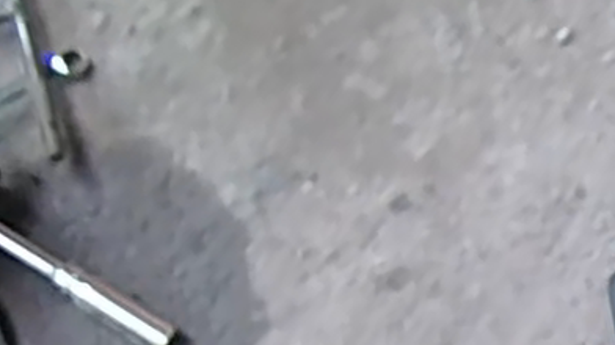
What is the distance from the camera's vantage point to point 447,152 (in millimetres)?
615

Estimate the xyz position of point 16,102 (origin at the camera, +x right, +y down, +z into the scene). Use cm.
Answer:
(-15.3, -3.7, 61.8)

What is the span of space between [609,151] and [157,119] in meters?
0.24

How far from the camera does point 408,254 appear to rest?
59.4cm

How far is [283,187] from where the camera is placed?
23.93 inches

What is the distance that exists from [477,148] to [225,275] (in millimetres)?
149

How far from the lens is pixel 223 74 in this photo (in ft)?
2.07

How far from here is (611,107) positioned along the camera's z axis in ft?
2.06

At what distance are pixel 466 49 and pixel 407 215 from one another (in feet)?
0.34

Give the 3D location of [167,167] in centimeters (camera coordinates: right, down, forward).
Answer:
(-7.3, -0.3, 61.2)

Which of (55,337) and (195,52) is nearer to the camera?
(55,337)

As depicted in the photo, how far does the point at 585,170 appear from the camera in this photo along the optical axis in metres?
0.61

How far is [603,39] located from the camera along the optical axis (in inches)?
25.26

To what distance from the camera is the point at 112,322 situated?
1.892 ft

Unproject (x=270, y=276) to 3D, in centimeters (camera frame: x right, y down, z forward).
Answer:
(-1.8, 5.3, 59.3)

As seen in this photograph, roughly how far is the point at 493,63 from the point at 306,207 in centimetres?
13.3

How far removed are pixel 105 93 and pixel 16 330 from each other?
0.13m

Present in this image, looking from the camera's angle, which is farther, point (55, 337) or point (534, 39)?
point (534, 39)

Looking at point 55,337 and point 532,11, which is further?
point 532,11

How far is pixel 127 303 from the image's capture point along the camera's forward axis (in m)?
0.58

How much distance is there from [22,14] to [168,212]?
0.444 feet
